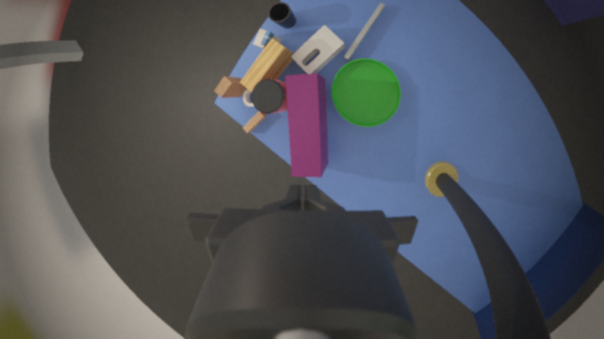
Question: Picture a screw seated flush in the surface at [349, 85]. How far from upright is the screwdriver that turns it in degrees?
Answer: 0

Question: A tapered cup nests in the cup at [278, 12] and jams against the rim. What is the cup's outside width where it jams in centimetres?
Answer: 5

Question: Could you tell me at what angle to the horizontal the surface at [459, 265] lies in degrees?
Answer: 0

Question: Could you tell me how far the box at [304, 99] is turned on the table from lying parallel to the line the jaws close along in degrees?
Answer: 86

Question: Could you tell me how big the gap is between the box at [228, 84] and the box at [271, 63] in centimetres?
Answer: 2

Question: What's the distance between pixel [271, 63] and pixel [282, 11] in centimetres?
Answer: 16

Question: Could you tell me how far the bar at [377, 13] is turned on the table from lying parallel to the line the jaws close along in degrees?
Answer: 59

